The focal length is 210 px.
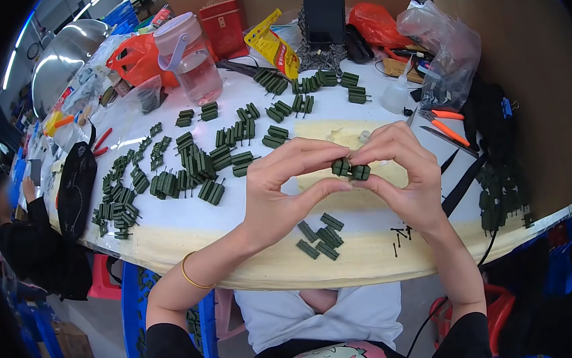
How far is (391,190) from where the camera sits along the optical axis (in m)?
0.18

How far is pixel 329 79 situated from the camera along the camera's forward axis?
355 mm

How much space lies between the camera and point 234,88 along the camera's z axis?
39.9 centimetres

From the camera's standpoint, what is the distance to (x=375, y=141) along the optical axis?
0.17 meters

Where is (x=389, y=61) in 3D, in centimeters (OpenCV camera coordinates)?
(22.9, -27.0, 37.1)

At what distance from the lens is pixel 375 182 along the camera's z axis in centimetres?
18.2

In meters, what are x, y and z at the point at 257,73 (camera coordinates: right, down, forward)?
(-0.063, -0.219, 0.389)

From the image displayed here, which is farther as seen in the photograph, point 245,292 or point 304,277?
point 245,292

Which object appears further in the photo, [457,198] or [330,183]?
[457,198]

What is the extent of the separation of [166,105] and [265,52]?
0.27 metres

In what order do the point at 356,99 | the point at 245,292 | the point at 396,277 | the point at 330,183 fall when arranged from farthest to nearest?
the point at 245,292
the point at 356,99
the point at 396,277
the point at 330,183

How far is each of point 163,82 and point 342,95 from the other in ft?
1.53

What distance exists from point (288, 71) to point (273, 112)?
103mm

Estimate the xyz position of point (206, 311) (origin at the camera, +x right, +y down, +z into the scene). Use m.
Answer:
(-0.202, 0.319, 0.402)

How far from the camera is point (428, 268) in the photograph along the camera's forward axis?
23.0 cm

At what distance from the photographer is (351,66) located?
15.60 inches

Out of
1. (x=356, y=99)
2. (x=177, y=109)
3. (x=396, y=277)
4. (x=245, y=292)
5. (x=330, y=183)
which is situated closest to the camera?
(x=330, y=183)

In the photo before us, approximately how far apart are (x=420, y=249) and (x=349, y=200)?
0.13 m

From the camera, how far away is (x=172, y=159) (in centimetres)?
34.7

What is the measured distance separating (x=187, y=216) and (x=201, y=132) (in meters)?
0.16

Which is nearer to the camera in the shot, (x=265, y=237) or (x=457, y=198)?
(x=265, y=237)

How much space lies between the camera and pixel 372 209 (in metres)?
0.27

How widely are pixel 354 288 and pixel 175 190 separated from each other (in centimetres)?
45.8
